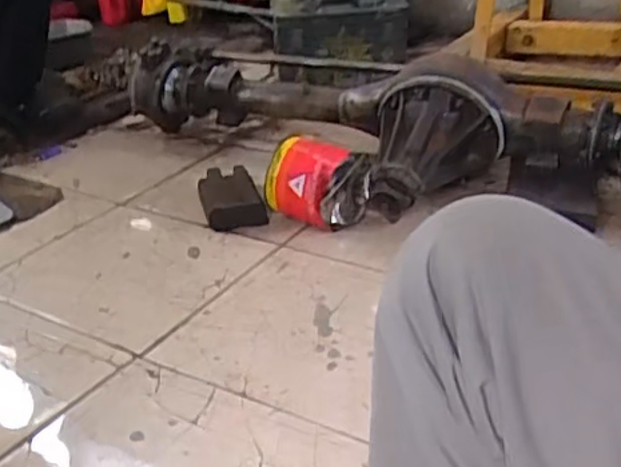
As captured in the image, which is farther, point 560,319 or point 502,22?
point 502,22

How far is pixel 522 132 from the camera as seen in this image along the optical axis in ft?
5.072

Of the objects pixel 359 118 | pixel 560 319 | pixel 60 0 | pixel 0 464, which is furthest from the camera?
pixel 60 0

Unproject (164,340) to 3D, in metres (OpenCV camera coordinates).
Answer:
(-0.227, 0.167, 1.167)

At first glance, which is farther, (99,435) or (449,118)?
(449,118)

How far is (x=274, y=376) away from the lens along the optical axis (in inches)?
42.60

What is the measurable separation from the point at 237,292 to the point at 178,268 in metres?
0.157

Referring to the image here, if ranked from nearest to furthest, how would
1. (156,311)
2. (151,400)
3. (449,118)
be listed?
1. (151,400)
2. (156,311)
3. (449,118)

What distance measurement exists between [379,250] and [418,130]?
0.778 ft

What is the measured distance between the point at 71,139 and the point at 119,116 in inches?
7.00

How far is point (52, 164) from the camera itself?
5.917 feet

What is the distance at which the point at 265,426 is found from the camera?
39.16 inches

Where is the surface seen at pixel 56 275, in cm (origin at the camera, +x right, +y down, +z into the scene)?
(-46.4, 7.6, 136.0)

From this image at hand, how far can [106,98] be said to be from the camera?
2.184 m

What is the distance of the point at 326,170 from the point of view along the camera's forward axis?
143.3 centimetres

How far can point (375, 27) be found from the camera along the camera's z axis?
2239 millimetres

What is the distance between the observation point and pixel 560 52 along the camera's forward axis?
2.110 metres

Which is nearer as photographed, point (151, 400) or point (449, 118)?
point (151, 400)

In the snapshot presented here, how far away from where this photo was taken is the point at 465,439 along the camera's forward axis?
1.419 feet

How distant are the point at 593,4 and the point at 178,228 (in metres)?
1.865

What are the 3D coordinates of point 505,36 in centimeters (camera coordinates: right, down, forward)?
(50.6, -51.4, 213.8)

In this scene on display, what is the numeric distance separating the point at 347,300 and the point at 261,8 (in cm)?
173.5

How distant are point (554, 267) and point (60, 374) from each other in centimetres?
88.5
